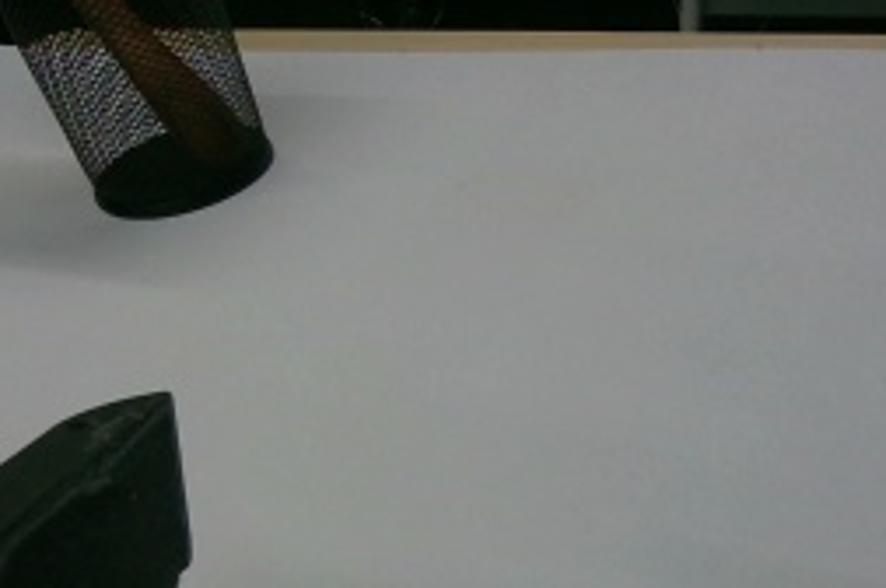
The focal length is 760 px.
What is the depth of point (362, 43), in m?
0.525
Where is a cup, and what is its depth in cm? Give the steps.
Position in the image: (117, 19)
Edges: (51, 103), (233, 42)
Apparent size = √((233 − 51)² + (103 − 42)²) = 192 px
True size ≈ 7.5 cm
Depth = focal length × true size ÷ apparent size = 760 × 7.5 ÷ 192 = 29.7 cm
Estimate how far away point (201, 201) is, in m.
0.328
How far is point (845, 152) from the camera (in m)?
0.293
